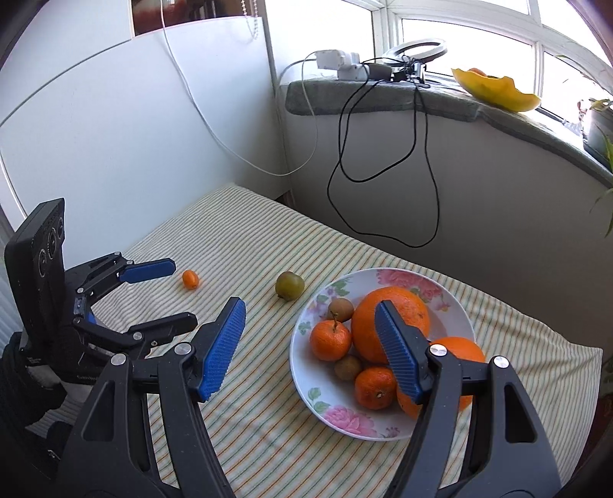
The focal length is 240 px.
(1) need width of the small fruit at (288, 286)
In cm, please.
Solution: 3.2 cm
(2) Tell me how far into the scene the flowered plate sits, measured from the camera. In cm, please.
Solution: 16.9 cm
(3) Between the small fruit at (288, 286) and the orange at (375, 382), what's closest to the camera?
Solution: the orange
